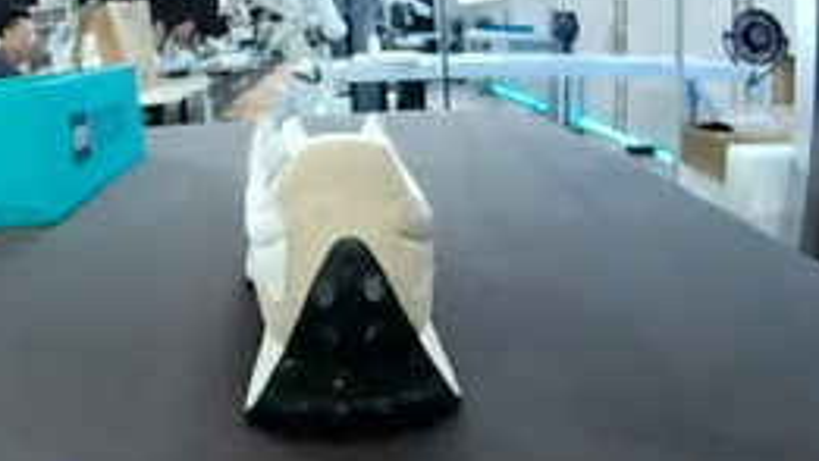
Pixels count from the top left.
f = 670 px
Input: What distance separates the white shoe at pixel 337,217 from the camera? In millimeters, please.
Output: 254 millimeters.
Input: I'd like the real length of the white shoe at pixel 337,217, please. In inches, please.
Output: 4.6 inches.
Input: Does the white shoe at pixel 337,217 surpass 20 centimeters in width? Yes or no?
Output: No.
